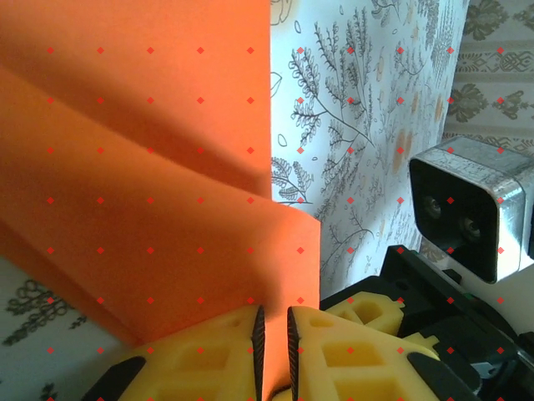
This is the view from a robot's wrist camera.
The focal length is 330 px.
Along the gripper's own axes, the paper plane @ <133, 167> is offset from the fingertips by 2.8 centimeters to the left, 5.0 centimeters up and 1.1 centimeters back.
